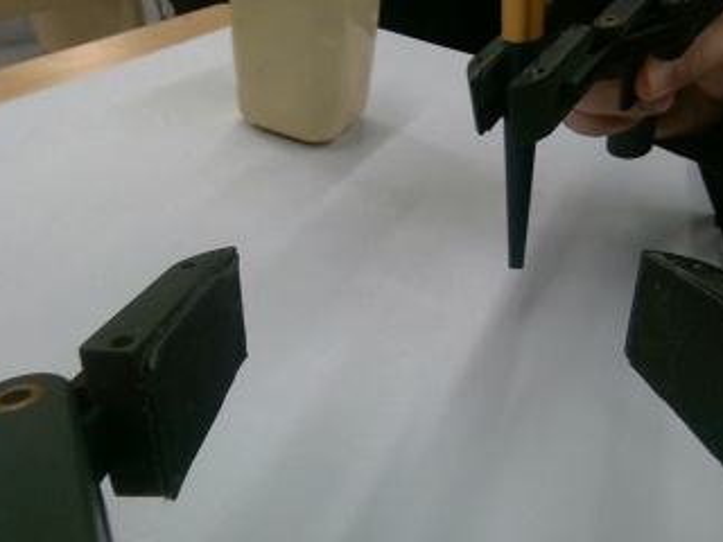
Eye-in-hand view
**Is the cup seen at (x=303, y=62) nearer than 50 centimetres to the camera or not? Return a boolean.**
true

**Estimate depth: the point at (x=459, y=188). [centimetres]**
34.4

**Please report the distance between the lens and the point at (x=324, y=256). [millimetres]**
279

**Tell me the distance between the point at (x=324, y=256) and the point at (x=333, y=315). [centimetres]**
4.4

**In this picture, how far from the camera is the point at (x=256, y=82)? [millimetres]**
341

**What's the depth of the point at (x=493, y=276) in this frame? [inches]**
11.0

